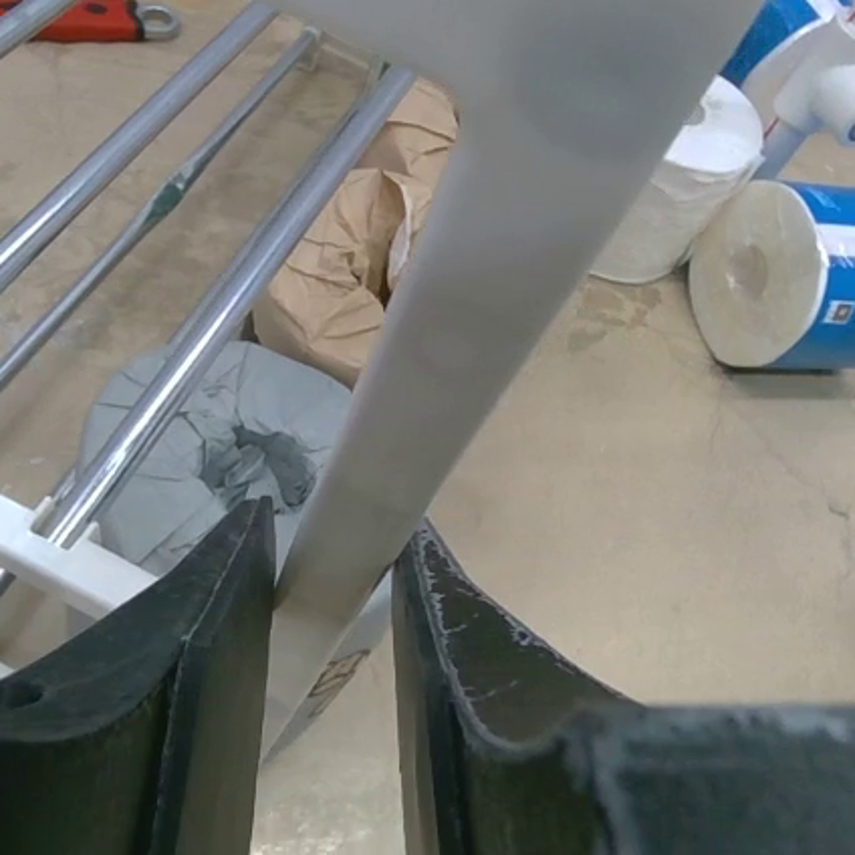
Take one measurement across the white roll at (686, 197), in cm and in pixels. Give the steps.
Real size ≈ 12.7 cm
Edge pixels: (631, 282), (748, 103)
Size in pixels = √((748 - 631)² + (282 - 103)²) = 214 px
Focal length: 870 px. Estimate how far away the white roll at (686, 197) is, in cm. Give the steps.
Depth = focal length × real size / size in pixels = 870 × 12.7 / 214 = 51.6 cm
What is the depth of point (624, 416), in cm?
50.3
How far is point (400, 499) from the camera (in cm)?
11.2
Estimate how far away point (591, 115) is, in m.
0.069
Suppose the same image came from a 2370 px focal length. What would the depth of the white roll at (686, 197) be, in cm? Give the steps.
Depth = focal length × real size / size in pixels = 2370 × 12.7 / 214 = 140.6 cm
